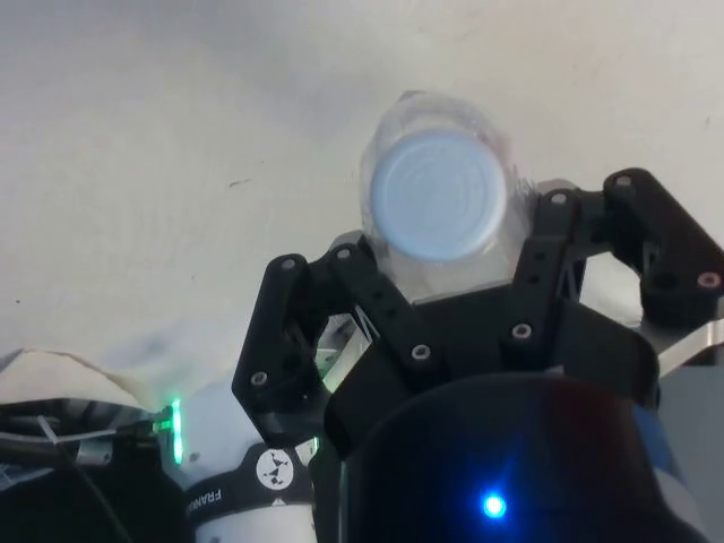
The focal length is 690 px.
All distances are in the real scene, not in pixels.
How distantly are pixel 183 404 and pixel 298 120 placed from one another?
349 mm

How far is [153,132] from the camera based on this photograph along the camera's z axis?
402mm

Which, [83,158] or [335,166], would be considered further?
[335,166]

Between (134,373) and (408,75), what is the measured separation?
40.4 centimetres

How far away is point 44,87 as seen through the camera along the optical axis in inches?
14.06

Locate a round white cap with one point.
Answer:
(440,196)

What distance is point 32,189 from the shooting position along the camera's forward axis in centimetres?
42.4

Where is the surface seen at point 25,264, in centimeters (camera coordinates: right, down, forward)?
(-24.0, -1.4, 49.1)

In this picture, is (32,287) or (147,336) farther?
(147,336)

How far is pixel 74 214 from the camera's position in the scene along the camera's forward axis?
45.3 centimetres

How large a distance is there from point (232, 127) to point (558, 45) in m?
0.20

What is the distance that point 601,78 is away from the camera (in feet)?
1.44

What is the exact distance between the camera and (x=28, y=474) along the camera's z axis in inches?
32.44

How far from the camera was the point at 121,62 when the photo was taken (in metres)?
0.35

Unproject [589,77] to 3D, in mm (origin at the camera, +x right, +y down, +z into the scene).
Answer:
(142, -130, 435)

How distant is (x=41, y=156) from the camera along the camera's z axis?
0.40 metres

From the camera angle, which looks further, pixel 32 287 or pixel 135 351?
pixel 135 351

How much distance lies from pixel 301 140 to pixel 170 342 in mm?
271
